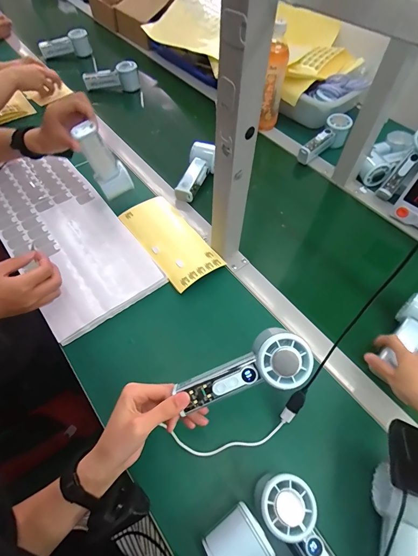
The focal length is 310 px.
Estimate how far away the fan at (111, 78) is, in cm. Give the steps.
Edges: (84, 82), (138, 74)
Physical span ~ 15.9 cm
Apparent span = sqrt((138 - 84)**2 + (82 - 74)**2) = 55 px
Distance from the camera = focal length * physical span / apparent span = 310 * 15.9 / 55 = 89.6 cm
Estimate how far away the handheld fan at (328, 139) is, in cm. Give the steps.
Edges: (349, 115), (304, 165)
Physical span ~ 15.8 cm
Apparent span = sqrt((349 - 304)**2 + (165 - 115)**2) = 67 px
Distance from the camera = focal length * physical span / apparent span = 310 * 15.8 / 67 = 73.1 cm
